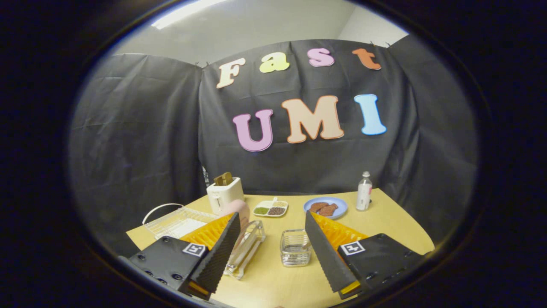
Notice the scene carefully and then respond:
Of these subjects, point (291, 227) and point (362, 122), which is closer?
point (291, 227)

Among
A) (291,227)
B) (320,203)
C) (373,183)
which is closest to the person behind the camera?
(291,227)

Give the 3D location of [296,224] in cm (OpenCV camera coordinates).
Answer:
(7.5, 29.7, 50.1)

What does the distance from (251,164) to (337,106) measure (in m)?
0.74

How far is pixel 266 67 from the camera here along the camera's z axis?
0.87 meters

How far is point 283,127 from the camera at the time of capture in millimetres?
893

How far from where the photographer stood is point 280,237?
42.4 cm

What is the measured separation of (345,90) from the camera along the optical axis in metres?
0.74

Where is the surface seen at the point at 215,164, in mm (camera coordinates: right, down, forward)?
(-506, 42, 1059)

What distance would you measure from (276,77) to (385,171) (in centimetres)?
105.7

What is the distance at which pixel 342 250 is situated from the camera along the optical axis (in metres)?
0.06

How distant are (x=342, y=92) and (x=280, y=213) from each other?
901mm

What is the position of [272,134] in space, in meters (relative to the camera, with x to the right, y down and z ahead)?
(-0.034, -0.194, 0.922)

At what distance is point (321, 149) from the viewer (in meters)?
0.84

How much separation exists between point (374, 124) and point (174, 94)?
148.2cm

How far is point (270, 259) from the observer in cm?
31.2

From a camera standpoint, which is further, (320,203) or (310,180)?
(310,180)

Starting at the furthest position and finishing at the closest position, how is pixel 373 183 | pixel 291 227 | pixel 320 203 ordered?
1. pixel 373 183
2. pixel 320 203
3. pixel 291 227

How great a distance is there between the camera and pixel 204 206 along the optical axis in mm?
717

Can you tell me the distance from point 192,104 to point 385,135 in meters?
1.49

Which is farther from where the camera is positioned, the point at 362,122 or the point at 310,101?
the point at 310,101

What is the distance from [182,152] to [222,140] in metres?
0.35

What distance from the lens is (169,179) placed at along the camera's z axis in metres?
0.77
